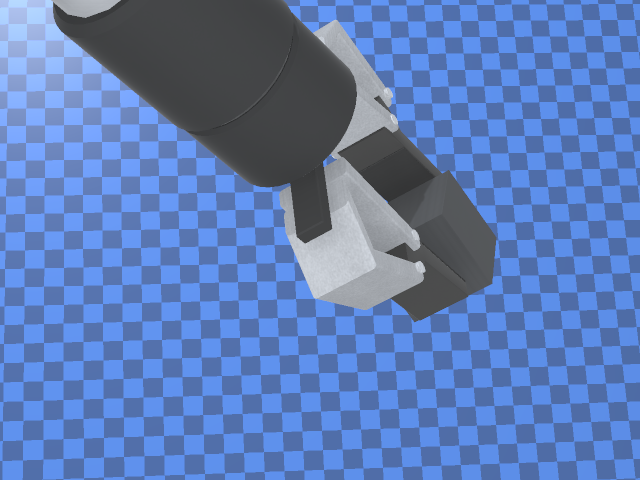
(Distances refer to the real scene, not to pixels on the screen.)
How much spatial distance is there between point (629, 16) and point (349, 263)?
0.42 m

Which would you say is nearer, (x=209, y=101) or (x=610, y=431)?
(x=209, y=101)

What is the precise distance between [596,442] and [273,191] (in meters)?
0.22

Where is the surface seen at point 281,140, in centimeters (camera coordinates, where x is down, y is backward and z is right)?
(-3.4, -53.3, -1.3)

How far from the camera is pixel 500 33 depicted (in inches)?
34.81

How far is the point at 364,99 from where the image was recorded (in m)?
0.59

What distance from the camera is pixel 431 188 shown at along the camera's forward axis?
0.62 meters

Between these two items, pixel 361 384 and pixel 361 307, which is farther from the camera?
pixel 361 384

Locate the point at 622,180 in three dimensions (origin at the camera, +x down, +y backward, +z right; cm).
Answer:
(-3.3, -86.2, 16.7)

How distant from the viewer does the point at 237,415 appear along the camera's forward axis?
80.1cm

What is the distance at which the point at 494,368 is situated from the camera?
82.1 cm

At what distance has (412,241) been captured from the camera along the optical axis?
572 mm

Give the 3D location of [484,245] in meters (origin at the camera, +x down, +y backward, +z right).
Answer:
(0.002, -0.625, 0.066)

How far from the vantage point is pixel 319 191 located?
0.54m

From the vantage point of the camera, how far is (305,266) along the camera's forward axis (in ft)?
1.79

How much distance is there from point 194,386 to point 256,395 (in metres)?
0.03

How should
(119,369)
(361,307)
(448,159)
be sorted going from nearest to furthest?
(361,307) → (119,369) → (448,159)

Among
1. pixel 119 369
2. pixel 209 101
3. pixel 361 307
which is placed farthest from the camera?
pixel 119 369

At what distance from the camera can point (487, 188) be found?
0.85m

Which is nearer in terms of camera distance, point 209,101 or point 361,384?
point 209,101

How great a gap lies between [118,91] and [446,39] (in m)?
0.19

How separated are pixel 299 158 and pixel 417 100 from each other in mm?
335

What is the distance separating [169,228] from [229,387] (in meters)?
0.09
